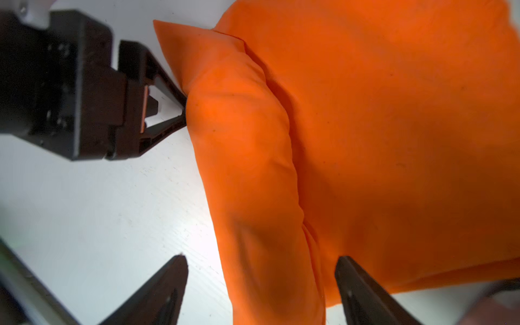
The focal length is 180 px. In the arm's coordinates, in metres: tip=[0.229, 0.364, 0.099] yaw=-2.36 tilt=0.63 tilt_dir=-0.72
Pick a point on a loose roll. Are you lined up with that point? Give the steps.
Loose roll: at (247, 169)
Spot straight below the gripper: (263, 248)
Offset right in the picture ~ -0.012 m
Offset up in the picture ~ 0.050 m
Picture right, in the arm's axes = (cos(yaw), sin(yaw)) = (cos(-2.36), sin(-2.36)) = (-0.710, -0.704)
Picture up, in the arm's axes = (-sin(yaw), cos(yaw)) = (0.704, -0.710)
Move = offset right * picture right + offset up * picture up = -0.012 * (-0.710, -0.704) + 0.050 * (0.704, -0.710) = (0.044, -0.027) m
Goal = tip + move = (0.229, 0.364) + (0.044, -0.027) = (0.273, 0.337) m
Distance to move = sqrt(0.044**2 + (-0.027)**2) = 0.052 m
Lined up (within 0.02 m)? 0.052 >= 0.02, so no
